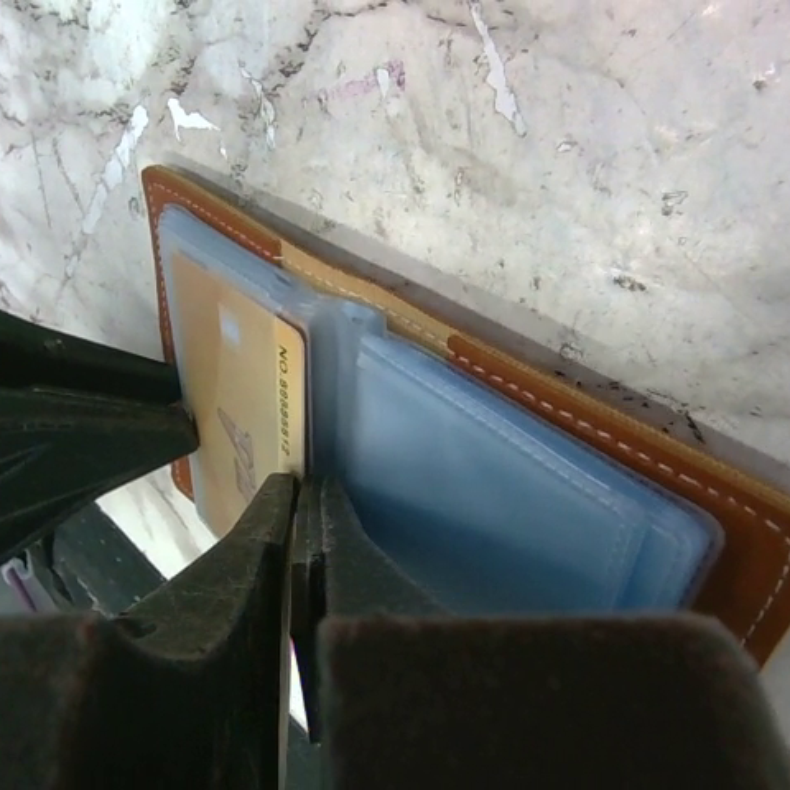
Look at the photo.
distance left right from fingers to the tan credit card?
Left: 14 millimeters
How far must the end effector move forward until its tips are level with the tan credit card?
28 millimeters
